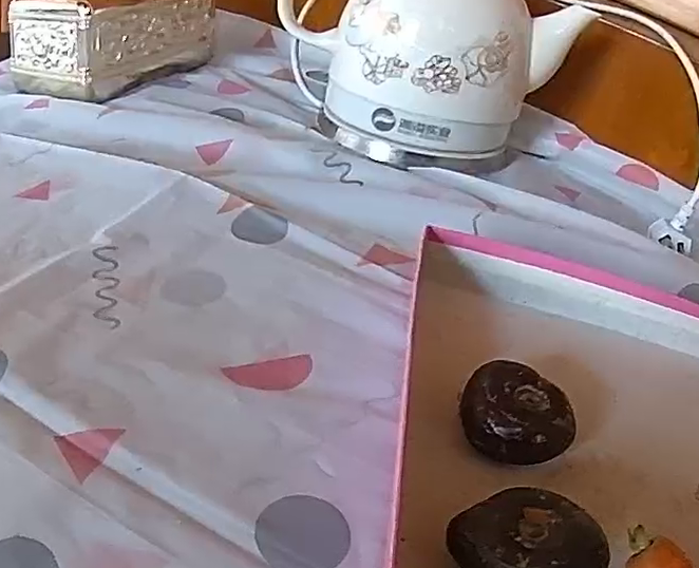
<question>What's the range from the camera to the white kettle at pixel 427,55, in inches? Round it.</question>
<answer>Approx. 17 in</answer>
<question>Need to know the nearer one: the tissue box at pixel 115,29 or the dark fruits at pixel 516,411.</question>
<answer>The dark fruits</answer>
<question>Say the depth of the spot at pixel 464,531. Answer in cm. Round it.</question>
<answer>Approx. 18 cm</answer>
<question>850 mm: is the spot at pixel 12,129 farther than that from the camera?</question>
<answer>No</answer>
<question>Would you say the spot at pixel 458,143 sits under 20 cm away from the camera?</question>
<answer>No</answer>
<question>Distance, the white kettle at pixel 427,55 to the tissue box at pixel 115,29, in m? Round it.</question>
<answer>Approx. 0.26 m</answer>
